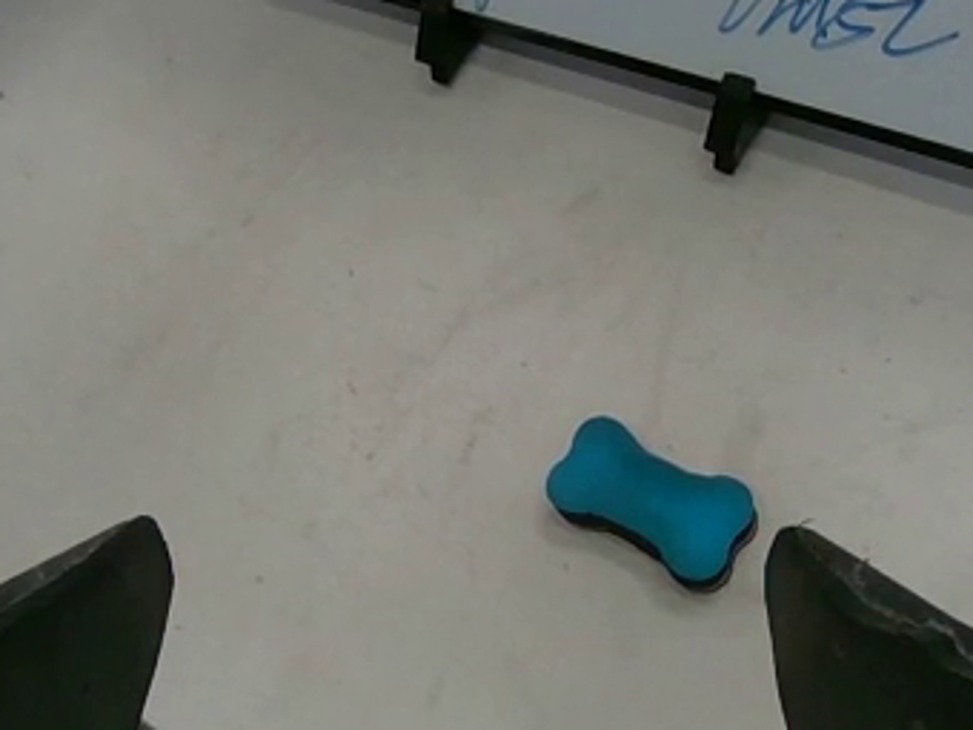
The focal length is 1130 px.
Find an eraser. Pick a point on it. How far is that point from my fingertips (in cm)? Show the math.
Where the fingertips would meet: pixel (465, 545), depth ≈ 14.9 cm
Eraser: pixel (653, 502), depth ≈ 39.3 cm
Forward = object depth - fingertip depth = 39.3 - 14.9 = 24.4 cm
Right of the fingertips ≈ 5.5 cm
Down from the fingertips ≈ 1.2 cm
Distance = √(forward² + right² + down²) = √(24.4² + 5.5² + 1.2²) = 25.0 cm
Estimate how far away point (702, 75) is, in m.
0.45
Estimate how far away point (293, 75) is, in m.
0.55
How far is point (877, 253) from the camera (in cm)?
42.8
